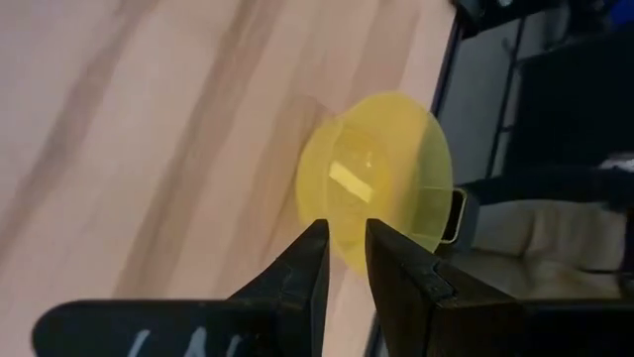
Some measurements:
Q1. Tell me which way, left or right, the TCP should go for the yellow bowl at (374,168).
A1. Right

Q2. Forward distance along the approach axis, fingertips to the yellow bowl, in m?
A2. About 0.14 meters

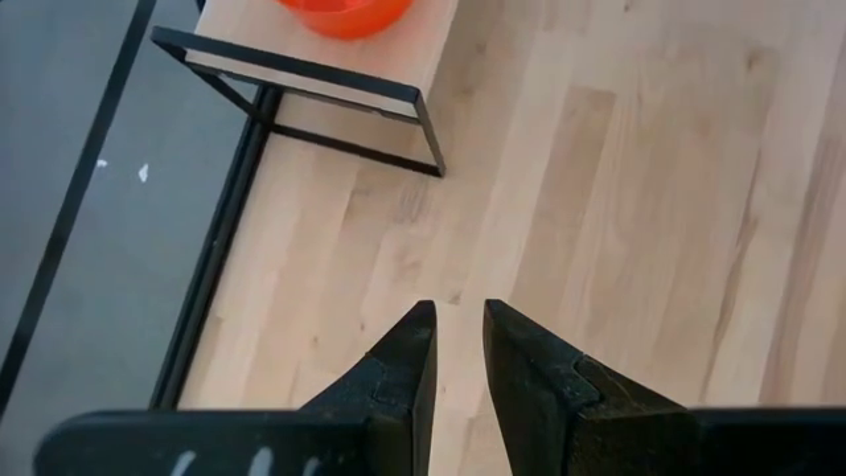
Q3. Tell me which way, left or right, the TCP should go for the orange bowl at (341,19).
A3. Left

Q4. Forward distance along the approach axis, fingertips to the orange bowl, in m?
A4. About 0.22 meters

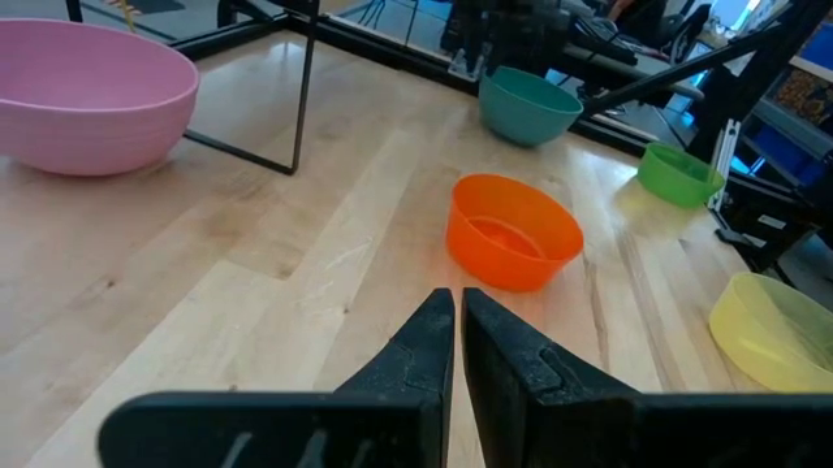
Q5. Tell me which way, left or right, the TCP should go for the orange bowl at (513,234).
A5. Right

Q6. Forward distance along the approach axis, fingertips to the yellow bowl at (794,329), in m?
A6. About 0.24 meters

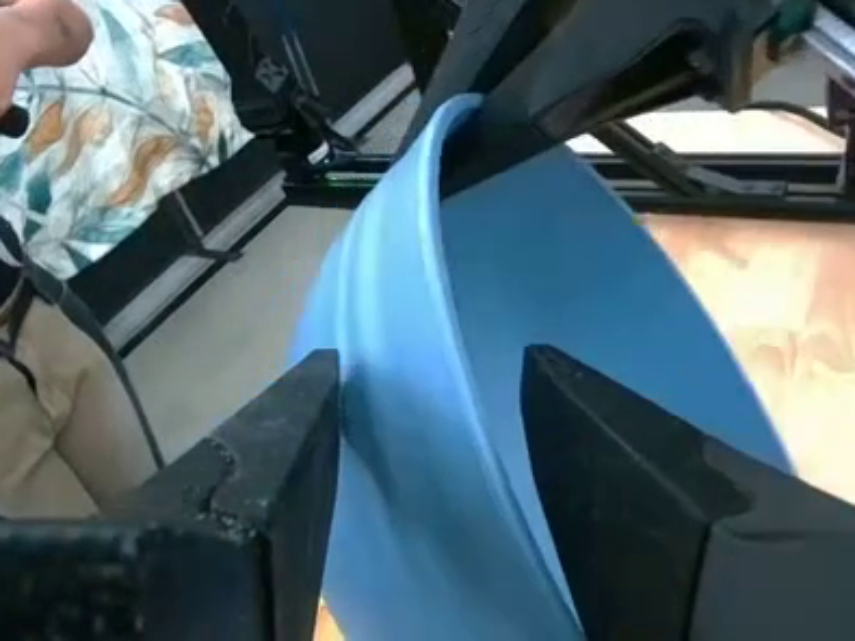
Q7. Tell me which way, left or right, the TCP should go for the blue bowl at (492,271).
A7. Right

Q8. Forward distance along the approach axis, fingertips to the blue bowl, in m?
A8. About 0.07 meters

